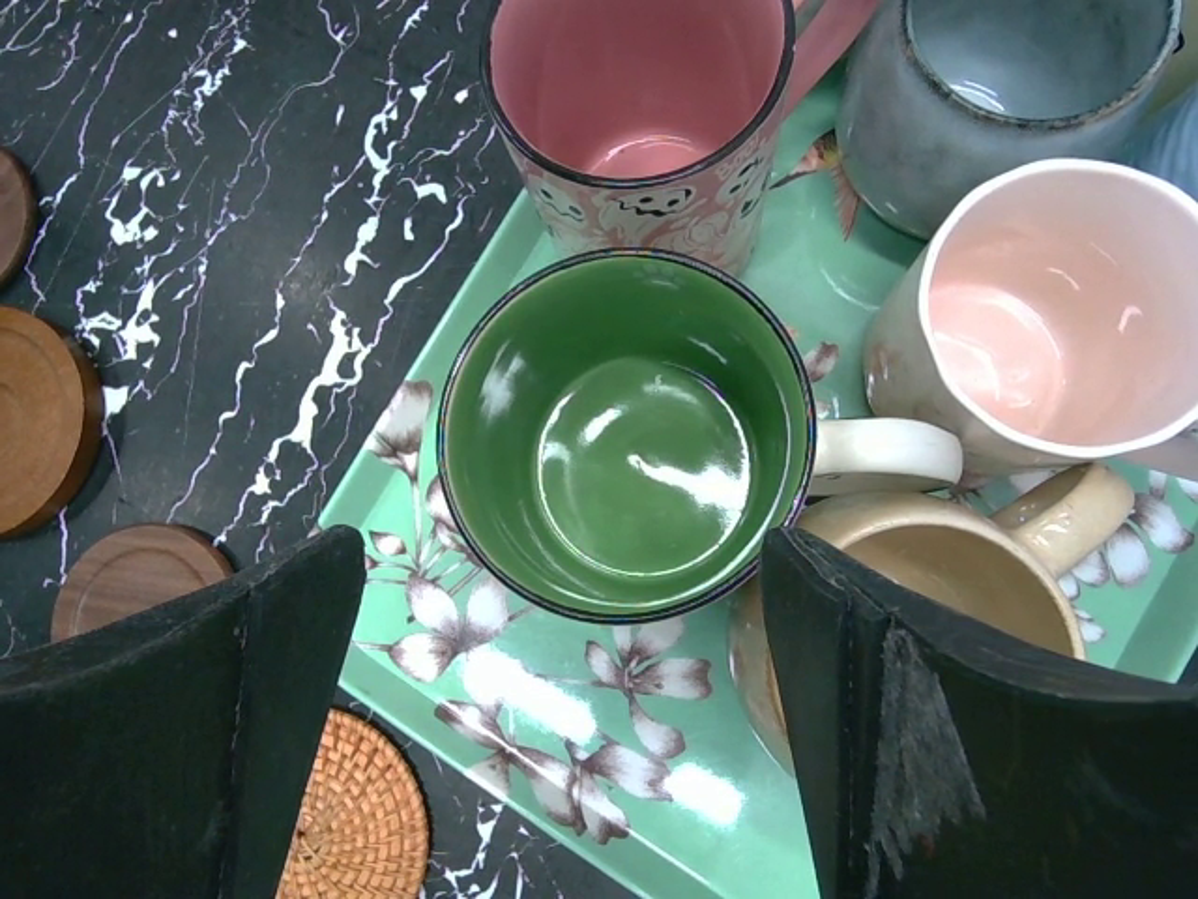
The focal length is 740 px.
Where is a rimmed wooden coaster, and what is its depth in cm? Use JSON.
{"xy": [51, 394], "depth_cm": 33.4}
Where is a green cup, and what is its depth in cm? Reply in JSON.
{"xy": [626, 431], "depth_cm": 29.6}
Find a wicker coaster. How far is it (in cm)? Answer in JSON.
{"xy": [360, 843], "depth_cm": 30.0}
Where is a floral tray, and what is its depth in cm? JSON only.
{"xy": [609, 731], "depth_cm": 29.4}
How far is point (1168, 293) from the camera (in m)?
0.222
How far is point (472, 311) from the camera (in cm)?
31.4
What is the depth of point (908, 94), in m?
0.229
